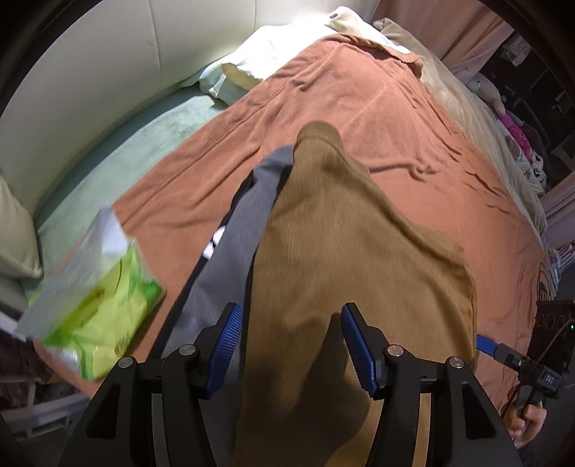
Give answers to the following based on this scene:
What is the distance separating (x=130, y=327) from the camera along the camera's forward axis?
0.455 ft

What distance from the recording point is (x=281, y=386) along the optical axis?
0.109 m

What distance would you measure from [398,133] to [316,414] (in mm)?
420

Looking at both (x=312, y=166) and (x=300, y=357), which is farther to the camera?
(x=312, y=166)

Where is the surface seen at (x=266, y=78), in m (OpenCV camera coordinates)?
(-0.033, -0.266, 0.269)

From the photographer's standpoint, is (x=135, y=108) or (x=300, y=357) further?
(x=135, y=108)

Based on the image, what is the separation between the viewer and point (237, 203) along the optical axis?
204mm

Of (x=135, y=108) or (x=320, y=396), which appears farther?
(x=135, y=108)

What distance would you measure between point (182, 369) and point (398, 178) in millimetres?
395

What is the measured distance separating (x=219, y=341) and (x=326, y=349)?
64 mm

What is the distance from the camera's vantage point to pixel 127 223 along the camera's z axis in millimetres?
196

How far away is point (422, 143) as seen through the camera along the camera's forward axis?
37.0cm

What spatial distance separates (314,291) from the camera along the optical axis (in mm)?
129

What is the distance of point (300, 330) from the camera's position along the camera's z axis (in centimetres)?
12.0

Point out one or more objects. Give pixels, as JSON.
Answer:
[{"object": "brown garment", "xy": [341, 252]}]

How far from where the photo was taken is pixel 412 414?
0.042 meters

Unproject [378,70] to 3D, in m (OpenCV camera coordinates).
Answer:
(0.187, -0.368, 0.317)

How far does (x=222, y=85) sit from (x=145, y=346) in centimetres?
39.9
